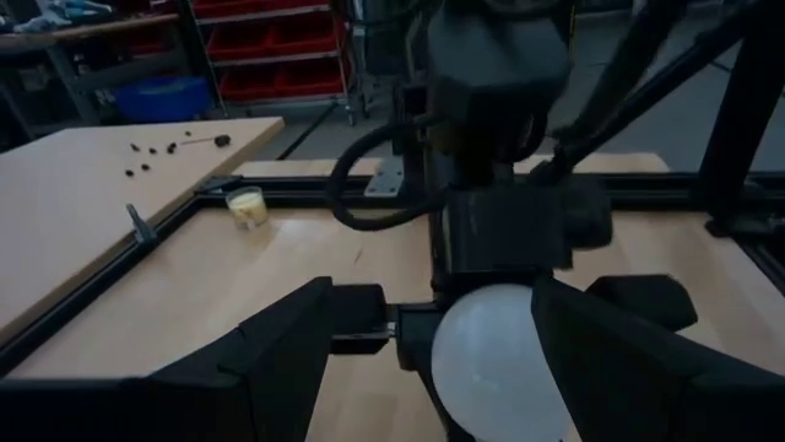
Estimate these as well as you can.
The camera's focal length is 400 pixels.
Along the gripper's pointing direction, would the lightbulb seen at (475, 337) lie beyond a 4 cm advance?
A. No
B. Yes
A
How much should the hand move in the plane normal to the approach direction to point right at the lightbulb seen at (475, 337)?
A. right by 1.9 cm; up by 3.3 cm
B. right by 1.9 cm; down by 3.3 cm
B
